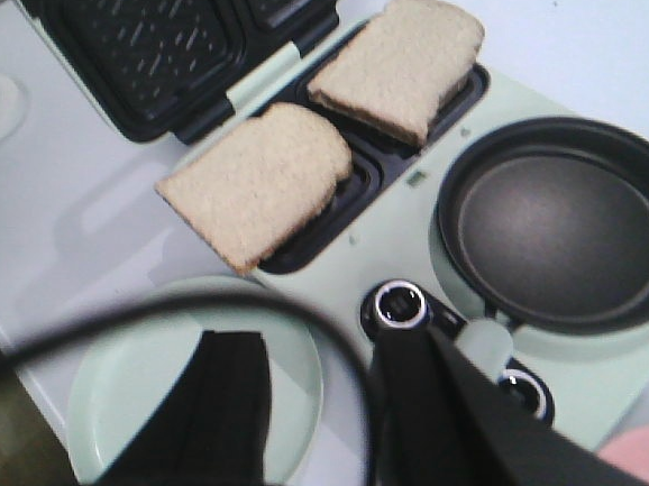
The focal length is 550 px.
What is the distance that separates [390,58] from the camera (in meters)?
0.449

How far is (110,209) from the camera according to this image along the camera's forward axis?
0.504 metres

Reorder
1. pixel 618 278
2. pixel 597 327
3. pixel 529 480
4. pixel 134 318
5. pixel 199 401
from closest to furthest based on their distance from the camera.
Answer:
1. pixel 529 480
2. pixel 199 401
3. pixel 597 327
4. pixel 618 278
5. pixel 134 318

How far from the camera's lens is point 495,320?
14.02 inches

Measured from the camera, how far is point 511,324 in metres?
0.355

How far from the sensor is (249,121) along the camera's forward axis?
44.2 centimetres

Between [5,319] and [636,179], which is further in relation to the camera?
[5,319]

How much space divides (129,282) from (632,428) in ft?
1.274

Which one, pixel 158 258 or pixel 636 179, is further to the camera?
pixel 158 258

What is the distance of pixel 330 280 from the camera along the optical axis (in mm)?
384

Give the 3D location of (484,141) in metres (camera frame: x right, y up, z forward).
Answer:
(0.115, 0.073, 0.400)

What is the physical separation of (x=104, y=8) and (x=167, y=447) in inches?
13.43

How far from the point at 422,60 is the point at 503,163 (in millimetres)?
108

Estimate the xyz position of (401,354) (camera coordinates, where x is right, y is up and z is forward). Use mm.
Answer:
(15, -21, 107)

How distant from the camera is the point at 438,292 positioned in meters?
0.372

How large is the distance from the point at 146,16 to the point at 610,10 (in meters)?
0.443

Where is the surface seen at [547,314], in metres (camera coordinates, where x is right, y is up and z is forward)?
(0.140, -0.045, 0.357)

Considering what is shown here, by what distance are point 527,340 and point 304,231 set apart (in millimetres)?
165

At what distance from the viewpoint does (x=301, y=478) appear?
0.385m

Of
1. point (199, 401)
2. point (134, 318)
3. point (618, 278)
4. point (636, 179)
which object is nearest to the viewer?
point (199, 401)

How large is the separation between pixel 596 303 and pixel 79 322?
38.8cm

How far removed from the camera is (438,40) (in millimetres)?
451

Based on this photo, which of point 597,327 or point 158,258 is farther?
point 158,258
